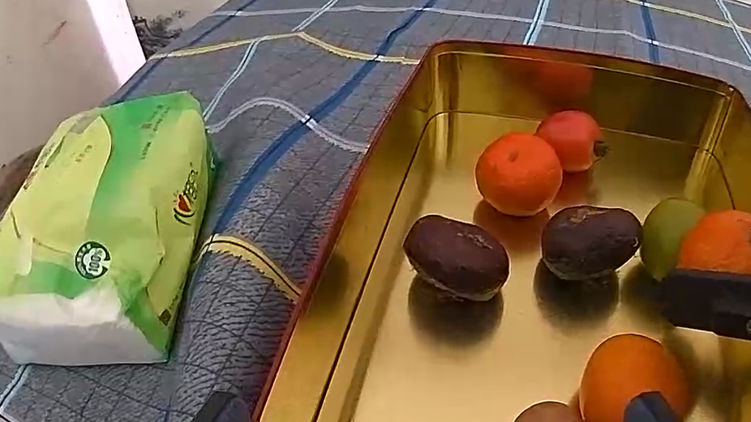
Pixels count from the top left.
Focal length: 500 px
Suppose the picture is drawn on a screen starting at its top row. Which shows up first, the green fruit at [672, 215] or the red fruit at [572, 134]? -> the red fruit
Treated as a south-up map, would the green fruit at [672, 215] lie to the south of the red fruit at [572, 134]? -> no
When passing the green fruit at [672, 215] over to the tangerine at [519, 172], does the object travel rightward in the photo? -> no
